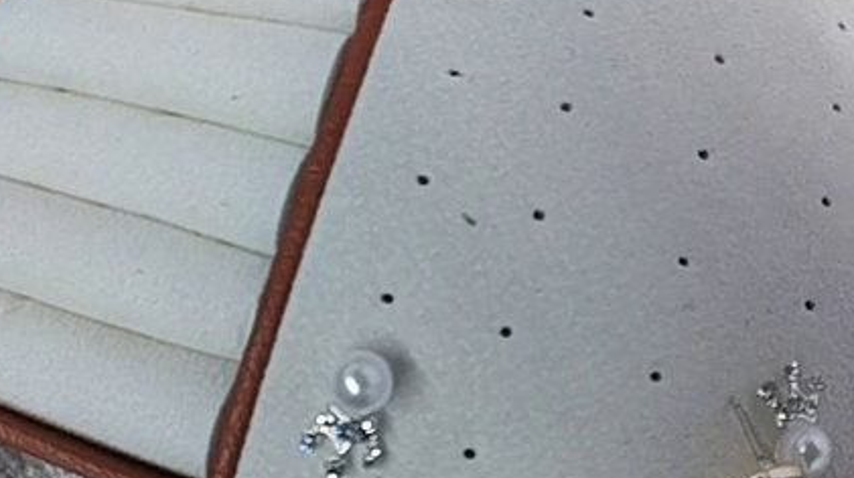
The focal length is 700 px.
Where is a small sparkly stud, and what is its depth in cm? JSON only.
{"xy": [366, 383], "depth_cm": 7.3}
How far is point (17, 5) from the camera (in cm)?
8.3
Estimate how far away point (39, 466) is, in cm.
10.1
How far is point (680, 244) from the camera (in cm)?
7.9
